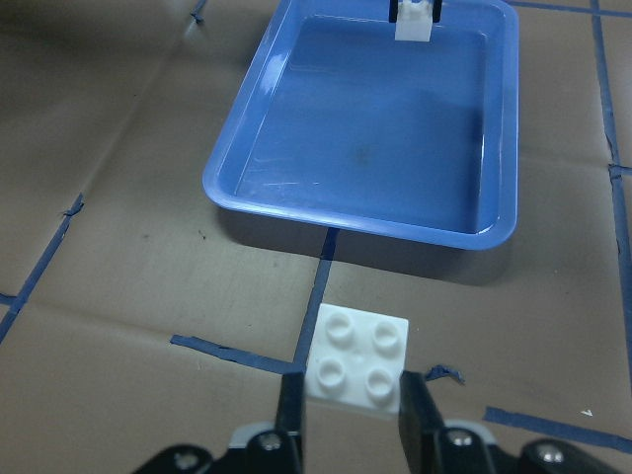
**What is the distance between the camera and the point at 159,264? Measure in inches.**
The camera is 15.4 in from the point at 159,264.

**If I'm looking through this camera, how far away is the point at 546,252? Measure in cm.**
Somewhere near 38.0 cm.

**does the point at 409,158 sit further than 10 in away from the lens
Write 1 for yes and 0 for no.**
1

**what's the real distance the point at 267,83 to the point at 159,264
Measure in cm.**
Looks like 22.3 cm.

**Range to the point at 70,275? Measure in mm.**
Estimated at 389 mm.

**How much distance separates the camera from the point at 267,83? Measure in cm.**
Looks like 48.4 cm.

